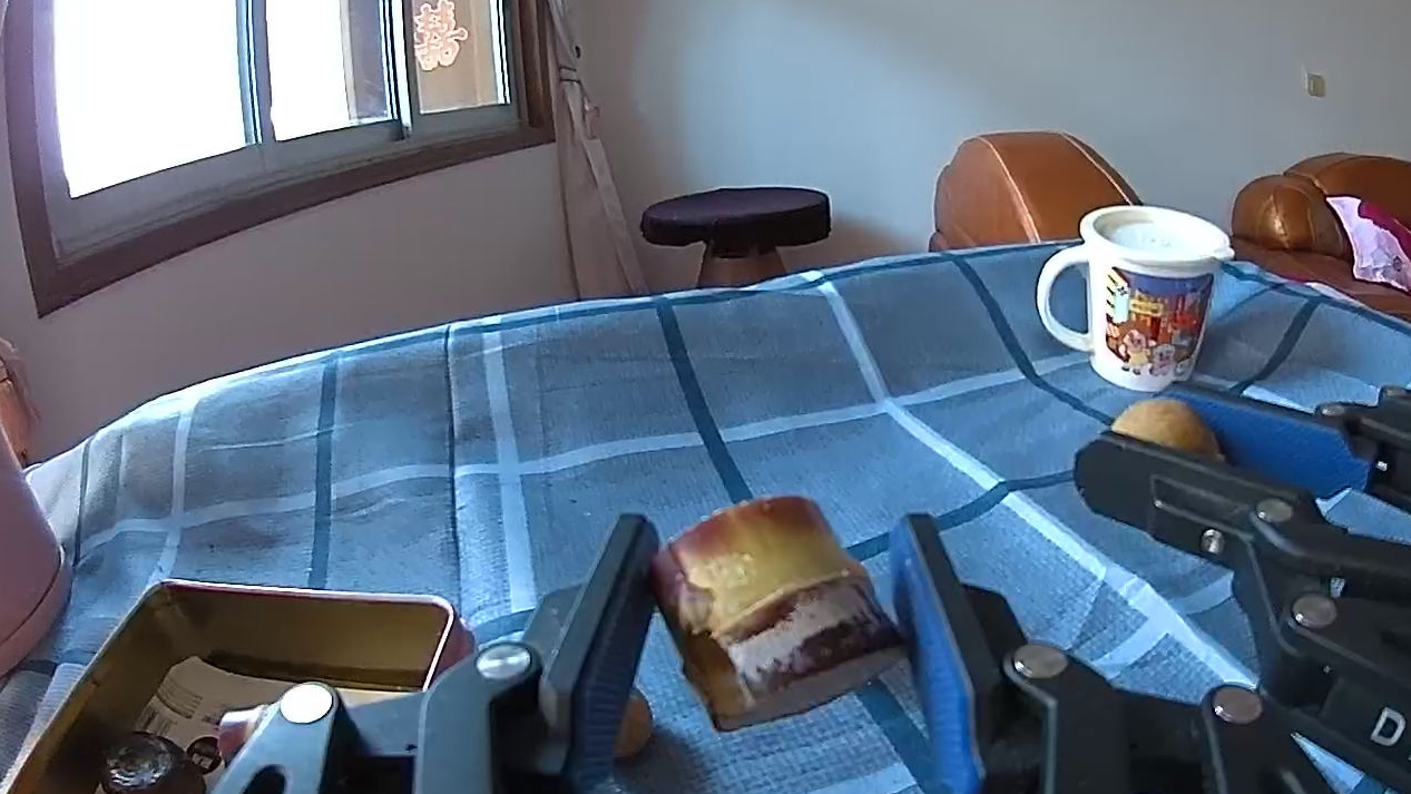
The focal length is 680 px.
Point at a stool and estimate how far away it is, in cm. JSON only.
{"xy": [736, 227], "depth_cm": 198.7}
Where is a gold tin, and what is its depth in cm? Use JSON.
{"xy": [268, 617], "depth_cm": 17.8}
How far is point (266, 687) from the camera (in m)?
0.18
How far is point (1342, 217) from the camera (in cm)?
165.1
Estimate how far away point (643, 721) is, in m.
0.18
